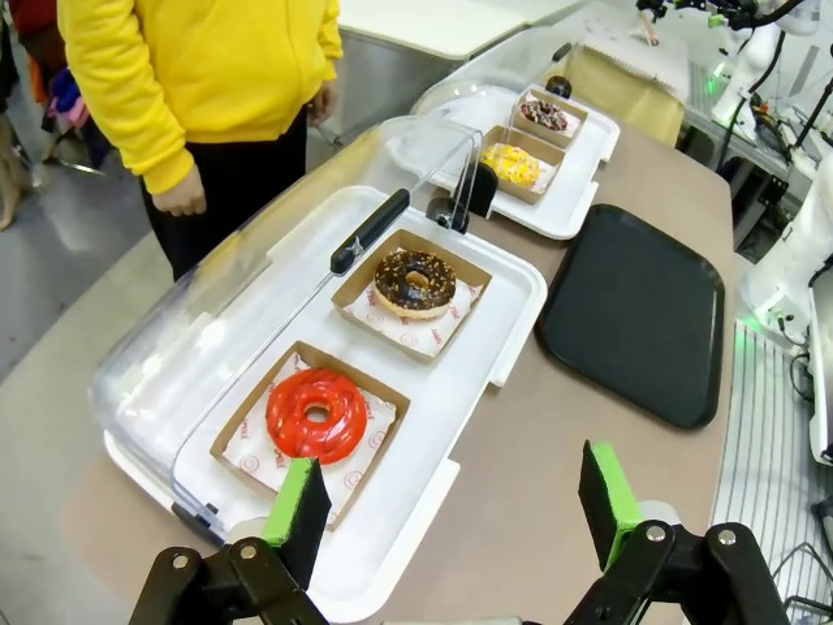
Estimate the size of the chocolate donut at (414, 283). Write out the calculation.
True size ≈ 8.8 cm
Edge pixels: (375, 284), (454, 284)
Size in the image = 454 - 375 = 79 px
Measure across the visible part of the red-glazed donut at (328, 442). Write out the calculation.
True size ≈ 9.1 cm
Edge pixels: (267, 404), (365, 425)
Size in the image = √((365 - 267)² + (425 - 404)²) = 100 px
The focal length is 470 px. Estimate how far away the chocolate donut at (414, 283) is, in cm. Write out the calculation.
Distance = focal length × true size / size in the image = 470 × 8.8 / 79 = 52.4 cm
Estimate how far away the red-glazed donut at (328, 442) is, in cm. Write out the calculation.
Distance = focal length × true size / size in the image = 470 × 9.1 / 100 = 42.8 cm
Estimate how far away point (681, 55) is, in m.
1.597
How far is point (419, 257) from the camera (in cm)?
54.5
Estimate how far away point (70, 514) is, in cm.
33.8
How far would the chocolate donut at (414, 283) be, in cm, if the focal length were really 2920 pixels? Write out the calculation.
Distance = focal length × true size / size in the image = 2920 × 8.8 / 79 = 325.3 cm
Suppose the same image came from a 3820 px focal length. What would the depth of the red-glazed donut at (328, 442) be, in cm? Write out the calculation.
Distance = focal length × true size / size in the image = 3820 × 9.1 / 100 = 347.6 cm
